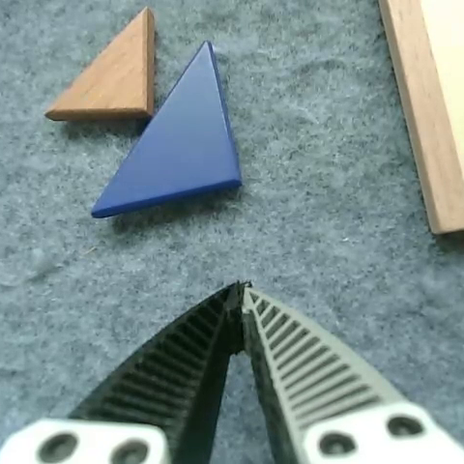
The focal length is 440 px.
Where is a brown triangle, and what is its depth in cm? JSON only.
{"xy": [114, 87], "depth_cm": 13.7}
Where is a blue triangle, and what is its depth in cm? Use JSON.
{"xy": [183, 157], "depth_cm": 13.3}
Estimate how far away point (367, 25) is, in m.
0.14
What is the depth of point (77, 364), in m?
0.14
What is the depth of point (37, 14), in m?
0.15
